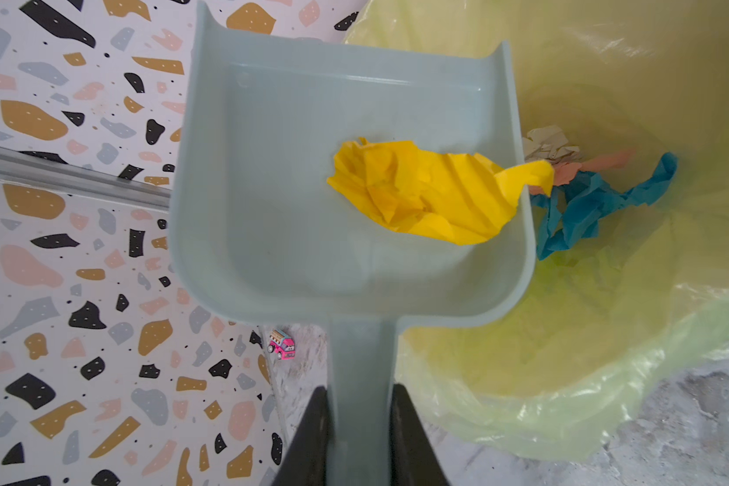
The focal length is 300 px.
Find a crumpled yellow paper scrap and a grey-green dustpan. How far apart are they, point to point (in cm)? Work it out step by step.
Crumpled yellow paper scrap: at (423, 193), depth ~ 12.2 cm
Grey-green dustpan: at (287, 197), depth ~ 12.2 cm
Gap in the image plane ~ 5.6 cm
Depth gap = 12.2 - 12.2 = 0.0 cm
Distance = sqrt(gap in the image plane**2 + depth gap**2) = sqrt(5.6**2 + 0.0**2) = 5.6 cm
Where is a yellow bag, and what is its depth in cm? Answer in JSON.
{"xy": [623, 75], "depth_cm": 19.5}
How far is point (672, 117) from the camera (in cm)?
19.9
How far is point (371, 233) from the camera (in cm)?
12.4
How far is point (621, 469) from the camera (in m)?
0.285
